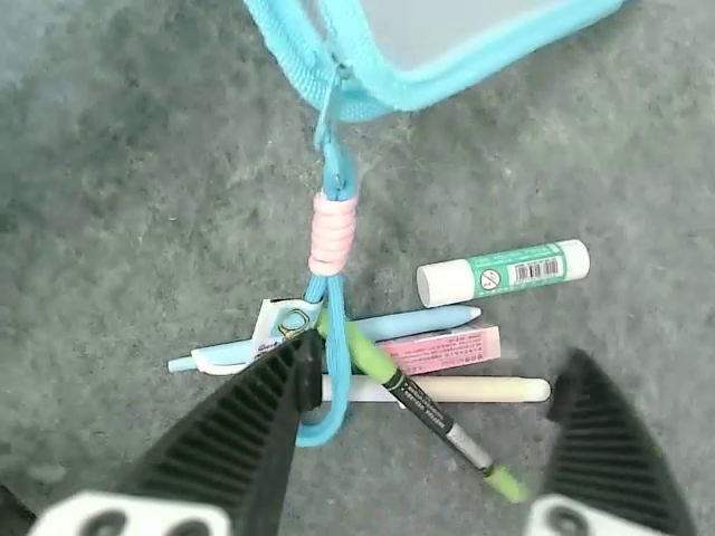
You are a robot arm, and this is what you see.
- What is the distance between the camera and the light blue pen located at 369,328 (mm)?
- 233mm
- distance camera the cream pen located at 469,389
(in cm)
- 24.1cm
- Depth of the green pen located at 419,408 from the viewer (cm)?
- 23.5cm
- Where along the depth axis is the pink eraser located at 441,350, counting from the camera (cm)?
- 23.4cm
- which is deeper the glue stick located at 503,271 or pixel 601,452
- the glue stick located at 503,271
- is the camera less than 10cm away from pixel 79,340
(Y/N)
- N
